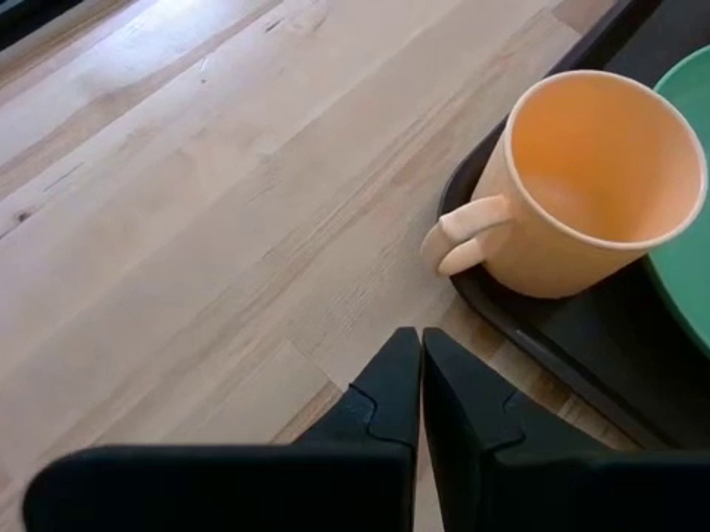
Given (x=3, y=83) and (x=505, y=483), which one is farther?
(x=3, y=83)

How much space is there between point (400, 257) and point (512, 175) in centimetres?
9.9

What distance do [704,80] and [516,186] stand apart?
0.672 ft

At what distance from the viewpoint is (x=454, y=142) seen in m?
0.30

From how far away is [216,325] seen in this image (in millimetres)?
261

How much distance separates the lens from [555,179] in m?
0.27

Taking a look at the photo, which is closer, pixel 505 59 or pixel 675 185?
pixel 675 185

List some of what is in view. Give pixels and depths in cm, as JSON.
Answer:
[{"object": "orange cup", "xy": [601, 176], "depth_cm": 25.0}]

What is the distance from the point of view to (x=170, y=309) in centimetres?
26.4

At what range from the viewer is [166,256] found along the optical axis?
275 mm

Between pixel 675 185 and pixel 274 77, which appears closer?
pixel 675 185

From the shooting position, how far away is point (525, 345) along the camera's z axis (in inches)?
9.79

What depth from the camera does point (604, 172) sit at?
24.7 centimetres

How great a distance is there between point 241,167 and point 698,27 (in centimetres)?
34.8

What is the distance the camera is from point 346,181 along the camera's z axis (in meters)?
0.29

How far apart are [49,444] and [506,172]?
0.25 metres

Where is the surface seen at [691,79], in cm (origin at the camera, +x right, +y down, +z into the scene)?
(21.0, -11.7, 28.6)

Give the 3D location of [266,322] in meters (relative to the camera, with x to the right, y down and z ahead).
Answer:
(-0.047, 0.031, 0.262)
